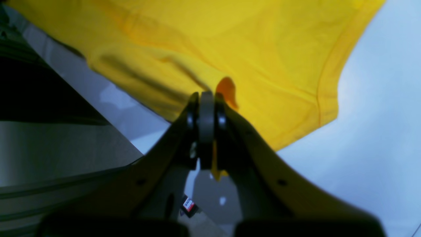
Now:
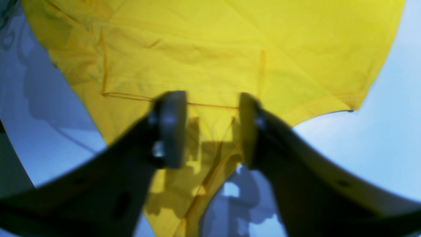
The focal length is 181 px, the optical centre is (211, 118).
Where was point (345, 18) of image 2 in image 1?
out of view
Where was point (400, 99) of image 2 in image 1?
out of view
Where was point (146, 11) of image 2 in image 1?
out of view
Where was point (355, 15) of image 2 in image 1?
out of view
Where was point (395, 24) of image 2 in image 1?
out of view
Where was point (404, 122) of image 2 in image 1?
out of view
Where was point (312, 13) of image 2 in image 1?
out of view
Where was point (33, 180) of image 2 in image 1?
[96, 105]
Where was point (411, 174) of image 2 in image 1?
out of view
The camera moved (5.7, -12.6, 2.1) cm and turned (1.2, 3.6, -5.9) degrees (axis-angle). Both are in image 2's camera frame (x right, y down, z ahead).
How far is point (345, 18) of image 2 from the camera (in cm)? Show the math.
Match in image 1: out of view, so can't triangulate
Estimated depth: about 16.6 cm
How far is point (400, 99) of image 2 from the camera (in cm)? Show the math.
Match in image 1: out of view, so can't triangulate
Estimated depth: about 14.7 cm
